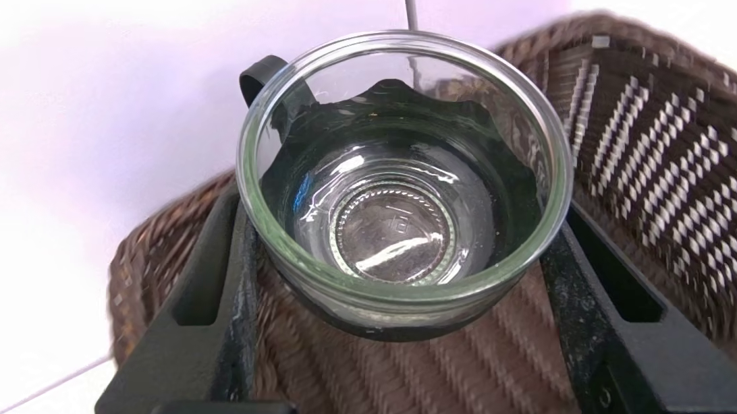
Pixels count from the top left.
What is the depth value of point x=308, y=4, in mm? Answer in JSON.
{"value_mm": 183}
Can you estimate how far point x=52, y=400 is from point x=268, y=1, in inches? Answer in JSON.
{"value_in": 11.9}
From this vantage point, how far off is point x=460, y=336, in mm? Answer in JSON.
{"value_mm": 245}
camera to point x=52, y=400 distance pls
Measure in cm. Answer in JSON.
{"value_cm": 29.2}
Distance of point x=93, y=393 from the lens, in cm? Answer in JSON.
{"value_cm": 29.0}
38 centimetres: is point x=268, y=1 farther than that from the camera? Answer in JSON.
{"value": false}
